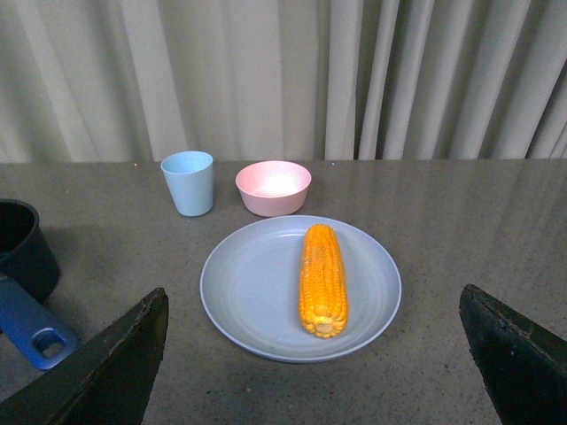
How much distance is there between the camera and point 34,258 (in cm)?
38.6

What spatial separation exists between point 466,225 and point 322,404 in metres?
0.359

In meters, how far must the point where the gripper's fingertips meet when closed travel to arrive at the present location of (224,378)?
0.264

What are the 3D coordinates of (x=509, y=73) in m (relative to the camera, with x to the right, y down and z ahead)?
(0.409, -0.259, 0.632)

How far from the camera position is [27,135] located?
711mm

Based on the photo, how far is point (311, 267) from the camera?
1.251 ft

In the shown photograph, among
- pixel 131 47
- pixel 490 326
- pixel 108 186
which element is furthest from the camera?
pixel 108 186

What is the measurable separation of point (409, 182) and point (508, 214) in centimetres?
16.3

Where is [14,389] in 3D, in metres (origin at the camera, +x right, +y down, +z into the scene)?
(-0.245, 0.157, 0.319)

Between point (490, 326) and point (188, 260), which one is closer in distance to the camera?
point (490, 326)

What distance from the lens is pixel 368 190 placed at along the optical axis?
61.1 cm

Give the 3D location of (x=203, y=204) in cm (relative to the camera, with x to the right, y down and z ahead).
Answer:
(-12.3, -1.8, 54.2)

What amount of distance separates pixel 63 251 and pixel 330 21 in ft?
1.804

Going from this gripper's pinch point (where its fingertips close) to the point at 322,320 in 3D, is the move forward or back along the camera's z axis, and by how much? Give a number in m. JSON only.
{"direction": "forward", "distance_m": 0.235}

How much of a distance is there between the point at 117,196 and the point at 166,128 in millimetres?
162

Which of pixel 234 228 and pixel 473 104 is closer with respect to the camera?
pixel 234 228

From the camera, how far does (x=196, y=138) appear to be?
0.707 metres

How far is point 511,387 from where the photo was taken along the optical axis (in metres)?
0.080

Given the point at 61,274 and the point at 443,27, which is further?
the point at 443,27

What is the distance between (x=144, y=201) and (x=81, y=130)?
0.237 meters

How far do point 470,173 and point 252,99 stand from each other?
1.426ft

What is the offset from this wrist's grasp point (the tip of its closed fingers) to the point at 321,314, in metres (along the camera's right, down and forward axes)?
(0.028, 0.071, 0.234)

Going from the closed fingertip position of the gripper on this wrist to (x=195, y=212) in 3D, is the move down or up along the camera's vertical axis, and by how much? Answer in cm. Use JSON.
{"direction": "up", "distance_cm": 2.8}

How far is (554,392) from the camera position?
0.227 ft

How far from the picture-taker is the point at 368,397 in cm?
30.9

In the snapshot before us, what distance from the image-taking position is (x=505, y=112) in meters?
0.679

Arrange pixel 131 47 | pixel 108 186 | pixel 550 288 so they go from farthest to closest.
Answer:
1. pixel 108 186
2. pixel 131 47
3. pixel 550 288
